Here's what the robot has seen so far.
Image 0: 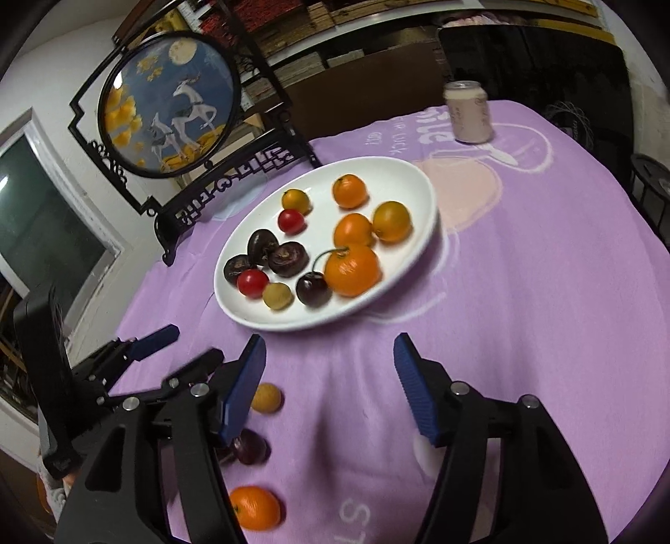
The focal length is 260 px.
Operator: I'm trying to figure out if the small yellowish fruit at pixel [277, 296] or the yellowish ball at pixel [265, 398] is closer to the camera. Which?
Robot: the yellowish ball
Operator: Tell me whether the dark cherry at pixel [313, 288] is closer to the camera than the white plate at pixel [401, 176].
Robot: yes
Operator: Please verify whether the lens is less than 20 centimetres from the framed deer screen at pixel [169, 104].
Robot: no
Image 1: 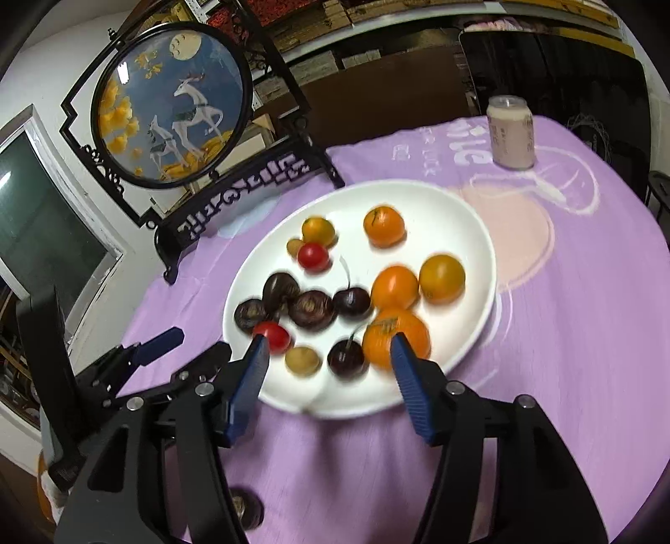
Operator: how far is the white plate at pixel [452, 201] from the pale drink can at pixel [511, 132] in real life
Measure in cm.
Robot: 14.4 centimetres
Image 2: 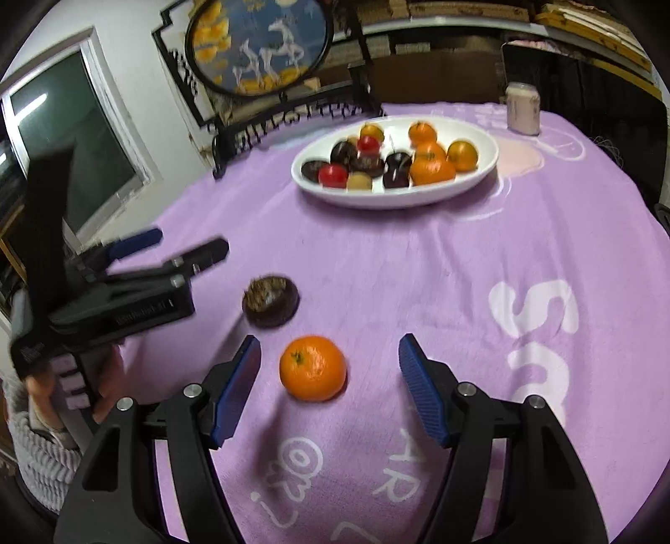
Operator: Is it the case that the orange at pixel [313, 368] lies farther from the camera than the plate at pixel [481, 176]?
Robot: no
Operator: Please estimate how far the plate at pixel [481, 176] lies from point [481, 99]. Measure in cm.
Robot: 99.1 centimetres
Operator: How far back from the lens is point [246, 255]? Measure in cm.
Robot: 25.6 centimetres
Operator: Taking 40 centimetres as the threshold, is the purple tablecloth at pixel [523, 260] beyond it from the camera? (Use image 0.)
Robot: no
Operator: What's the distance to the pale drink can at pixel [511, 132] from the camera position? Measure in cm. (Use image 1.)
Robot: 21.9 centimetres
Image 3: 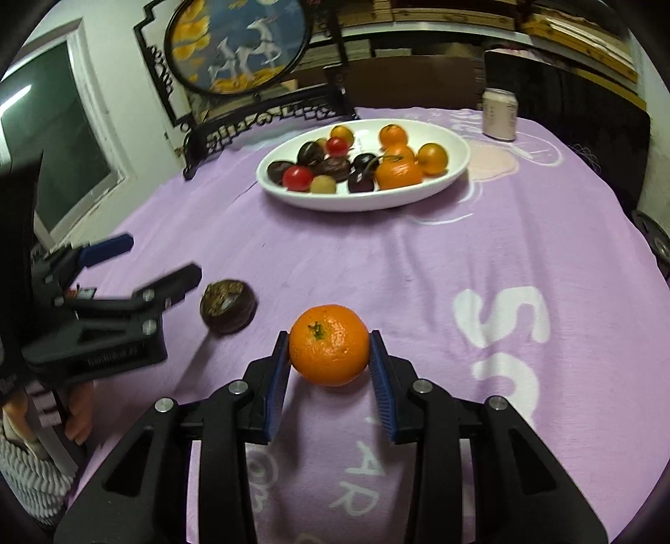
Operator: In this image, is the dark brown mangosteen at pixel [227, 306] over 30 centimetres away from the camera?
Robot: no
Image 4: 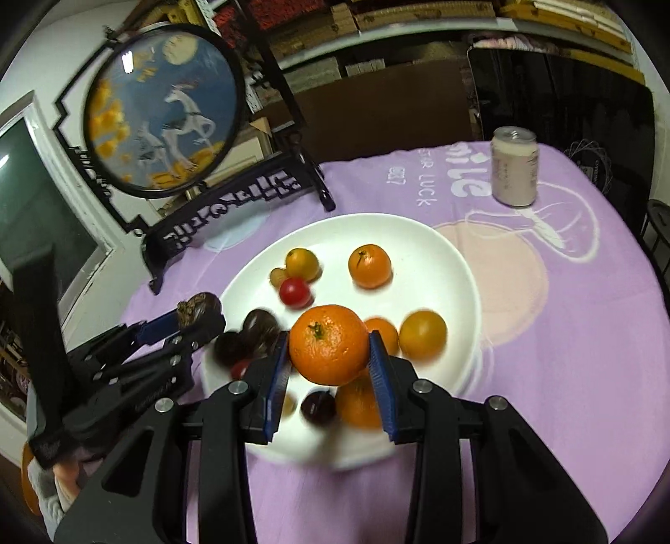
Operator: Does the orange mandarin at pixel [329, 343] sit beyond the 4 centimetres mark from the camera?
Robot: yes
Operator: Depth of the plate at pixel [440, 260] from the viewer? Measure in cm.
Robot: 21.8 centimetres
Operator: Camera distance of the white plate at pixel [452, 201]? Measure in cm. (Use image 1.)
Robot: 21.7 centimetres
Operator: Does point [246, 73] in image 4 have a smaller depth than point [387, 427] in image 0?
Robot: no
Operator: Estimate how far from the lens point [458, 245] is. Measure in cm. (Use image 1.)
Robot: 20.7 centimetres
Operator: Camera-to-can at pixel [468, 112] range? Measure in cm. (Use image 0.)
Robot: 26.5 centimetres
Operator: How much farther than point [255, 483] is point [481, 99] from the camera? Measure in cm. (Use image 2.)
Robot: 65.1 centimetres
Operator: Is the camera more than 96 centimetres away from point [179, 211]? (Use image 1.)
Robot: no
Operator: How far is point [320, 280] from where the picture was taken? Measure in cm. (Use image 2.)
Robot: 20.5 centimetres
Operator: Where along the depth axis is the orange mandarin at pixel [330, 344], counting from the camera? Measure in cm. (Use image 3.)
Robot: 10.3 centimetres
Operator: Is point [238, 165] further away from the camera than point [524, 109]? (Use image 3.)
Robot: no
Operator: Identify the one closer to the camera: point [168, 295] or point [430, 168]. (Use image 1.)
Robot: point [430, 168]
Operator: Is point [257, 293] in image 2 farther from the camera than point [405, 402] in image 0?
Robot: yes
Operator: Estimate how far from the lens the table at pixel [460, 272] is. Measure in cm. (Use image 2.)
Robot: 16.9 centimetres
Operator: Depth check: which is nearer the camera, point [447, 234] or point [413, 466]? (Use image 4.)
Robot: point [413, 466]
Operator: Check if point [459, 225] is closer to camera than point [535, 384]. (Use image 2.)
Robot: no
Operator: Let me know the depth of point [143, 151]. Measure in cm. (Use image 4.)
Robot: 30.7 centimetres
